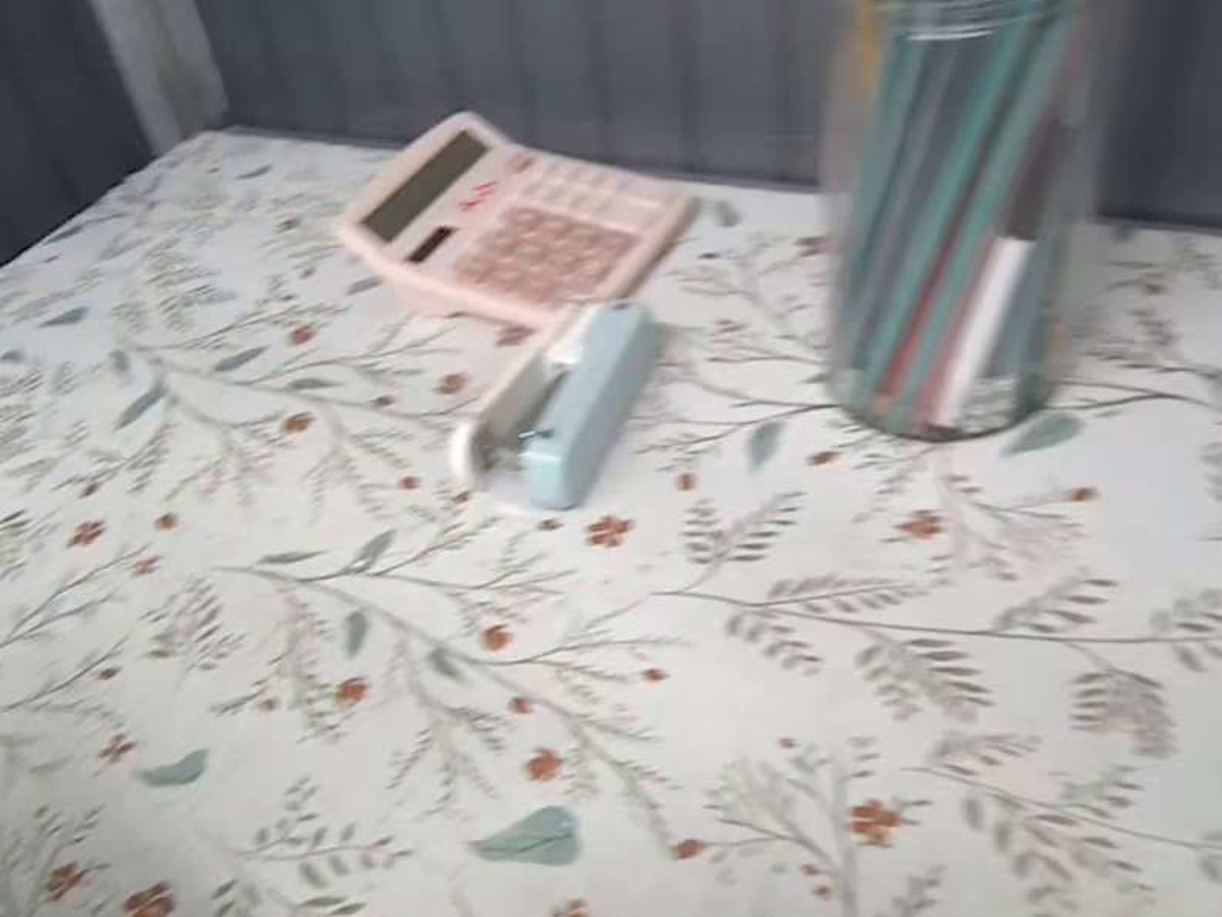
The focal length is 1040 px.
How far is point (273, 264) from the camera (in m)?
0.603
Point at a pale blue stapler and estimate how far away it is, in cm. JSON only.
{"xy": [553, 409], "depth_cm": 39.6}
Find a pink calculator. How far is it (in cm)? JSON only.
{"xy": [492, 228], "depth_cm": 51.6}
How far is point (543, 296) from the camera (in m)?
0.476
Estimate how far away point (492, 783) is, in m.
0.324
